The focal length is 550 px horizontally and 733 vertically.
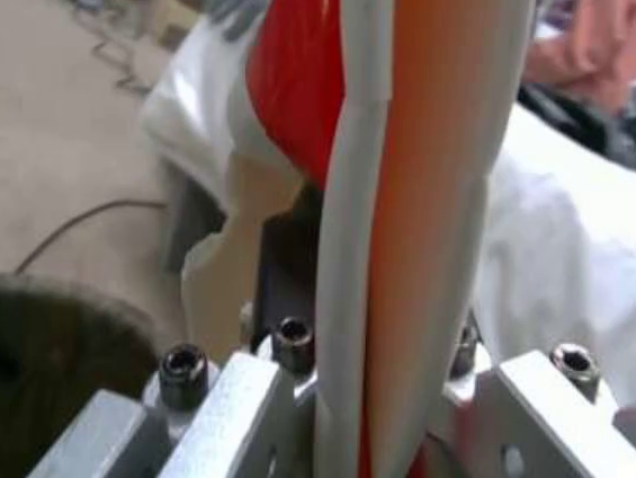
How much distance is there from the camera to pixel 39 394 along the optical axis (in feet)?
1.182

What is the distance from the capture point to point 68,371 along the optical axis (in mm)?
362

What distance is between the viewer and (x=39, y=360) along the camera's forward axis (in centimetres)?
35.6

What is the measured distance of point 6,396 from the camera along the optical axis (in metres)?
0.352

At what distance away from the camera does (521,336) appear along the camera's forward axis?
47.0cm
